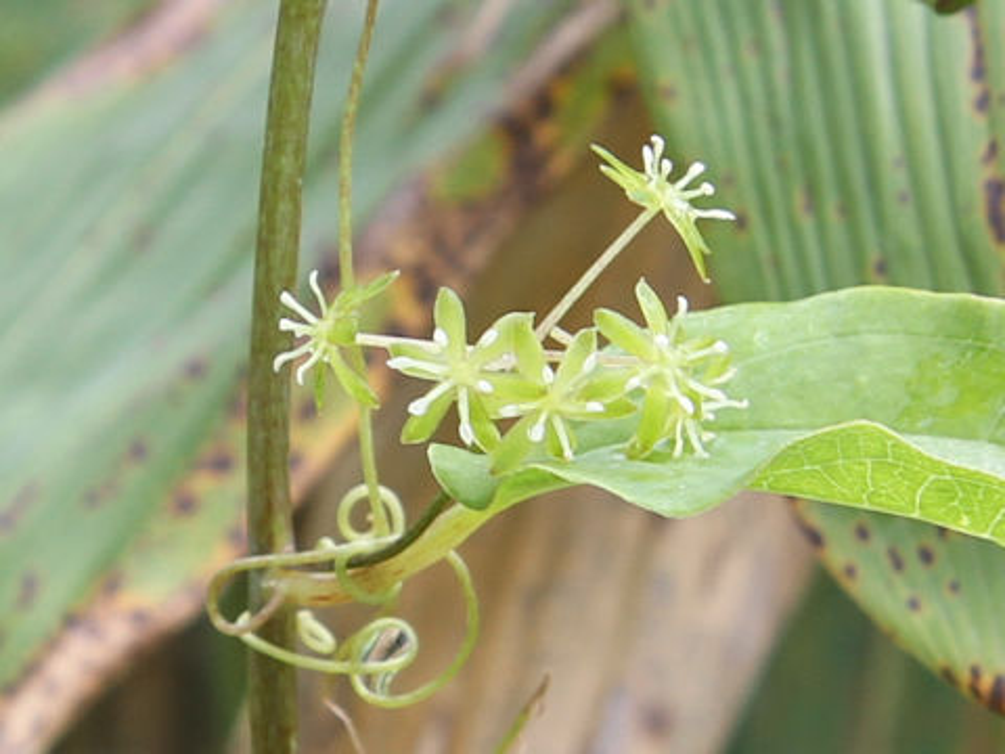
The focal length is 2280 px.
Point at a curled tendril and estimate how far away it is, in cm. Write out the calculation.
Position in the image: (375, 650)
Edge pixels: (246, 644), (476, 635)
Size in pixels = sqrt((476 - 246)^2 + (644 - 635)^2) = 230 px
True size: about 1.7 cm
Distance = focal length * true size / size in pixels = 2280 * 1.7 / 230 = 16.9 cm
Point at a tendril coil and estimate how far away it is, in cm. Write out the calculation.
Position in the image: (369, 639)
Edge pixels: (220, 570), (472, 648)
Size in pixels = sqrt((472 - 220)^2 + (648 - 570)^2) = 264 px
True size: about 1.9 cm
Distance = focal length * true size / size in pixels = 2280 * 1.9 / 264 = 16.4 cm
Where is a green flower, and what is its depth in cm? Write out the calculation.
Position in the image: (671, 375)
Edge pixels: (635, 287), (704, 455)
Size in pixels = sqrt((704 - 635)^2 + (455 - 287)^2) = 182 px
True size: about 1.1 cm
Distance = focal length * true size / size in pixels = 2280 * 1.1 / 182 = 13.8 cm
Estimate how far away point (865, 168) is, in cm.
22.0
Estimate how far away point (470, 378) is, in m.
0.141
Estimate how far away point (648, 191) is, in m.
0.151
